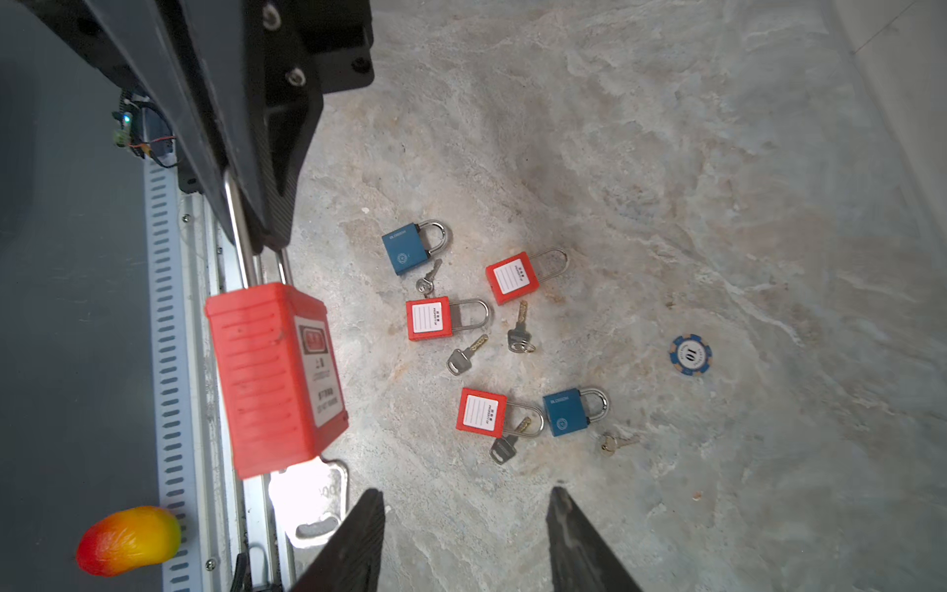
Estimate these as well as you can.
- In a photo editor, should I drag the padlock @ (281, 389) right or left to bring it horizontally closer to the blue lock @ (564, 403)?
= right
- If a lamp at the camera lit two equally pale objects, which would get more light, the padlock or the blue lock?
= the padlock
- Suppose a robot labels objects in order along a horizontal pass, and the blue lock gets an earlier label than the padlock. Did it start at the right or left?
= right
